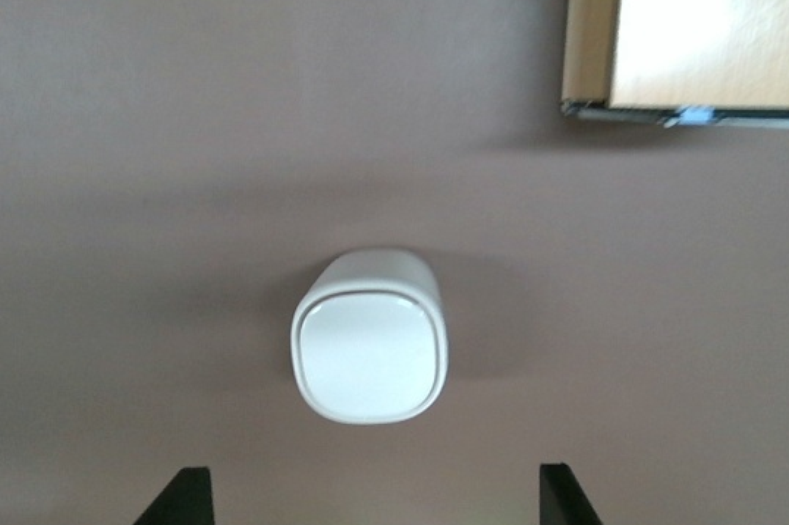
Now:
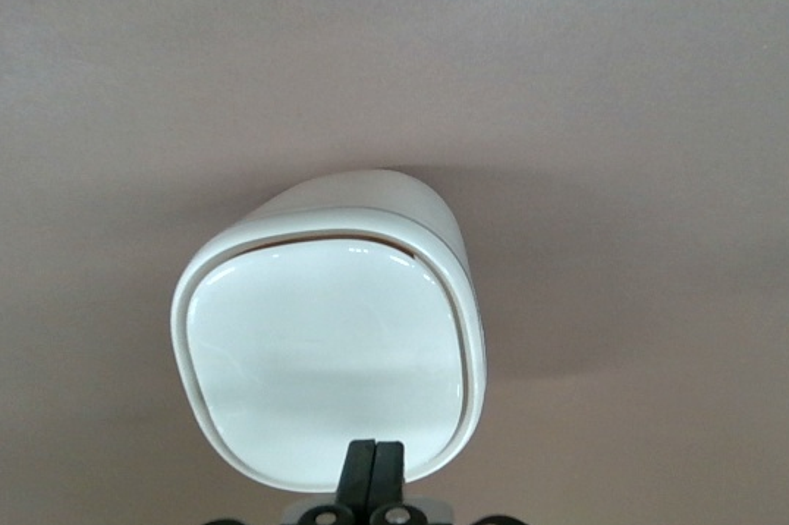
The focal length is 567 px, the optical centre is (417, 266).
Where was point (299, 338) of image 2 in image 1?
[358, 338]
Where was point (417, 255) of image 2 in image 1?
[419, 303]
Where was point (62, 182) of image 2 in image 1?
[201, 237]
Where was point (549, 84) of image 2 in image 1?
[495, 209]
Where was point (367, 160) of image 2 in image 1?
[388, 241]
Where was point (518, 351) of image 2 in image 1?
[467, 361]
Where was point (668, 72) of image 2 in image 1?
[560, 209]
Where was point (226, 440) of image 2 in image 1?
[311, 390]
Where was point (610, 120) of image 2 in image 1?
[528, 232]
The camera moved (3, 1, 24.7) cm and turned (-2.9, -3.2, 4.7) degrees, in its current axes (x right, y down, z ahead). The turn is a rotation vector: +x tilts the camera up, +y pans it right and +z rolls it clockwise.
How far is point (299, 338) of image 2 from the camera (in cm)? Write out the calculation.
In image 1: (358, 338)
Lens distortion: small
Without the rotation = (358, 338) rotated by (2.9, 3.2, -4.7) degrees = (395, 312)
Disparity in x = 395 - 299 = 96 px
Pixels from centre = 395 - 417 = -22 px
Depth = (focal length × move right - pixels from centre × move ahead) / disparity = (567 × 3 - (-22) × 24.7) / 96 = (1701 - (-543.4)) / 96 = 2244.4 / 96 = 23.4 cm
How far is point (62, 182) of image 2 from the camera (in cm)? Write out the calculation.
In image 1: (201, 237)
Lens distortion: small
Without the rotation = (201, 237) rotated by (2.9, 3.2, -4.7) degrees = (233, 225)
Disparity in x = 233 - 62 = 171 px
Pixels from centre = 233 - 417 = -184 px
Depth = (focal length × move right - pixels from centre × move ahead) / disparity = (567 × 3 - (-184) × 24.7) / 171 = (1701 - (-4544.8)) / 171 = 6245.8 / 171 = 36.5 cm
